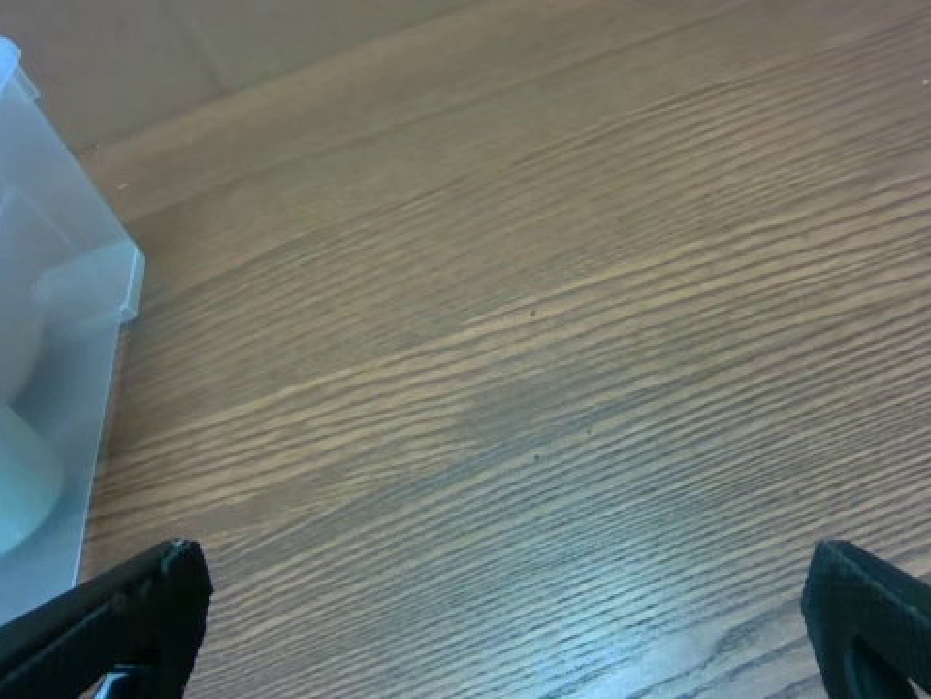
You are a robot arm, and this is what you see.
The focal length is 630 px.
**Question:** Checking alignment with the container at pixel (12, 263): does the arm go left or right?
A) right
B) left
**Answer:** B

**Question:** How much further along its pointing direction must the tool tip go to reach the level of the container?
A) 42.8 centimeters
B) 19.6 centimeters
C) 93.4 centimeters
D) 203.6 centimeters
**Answer:** B

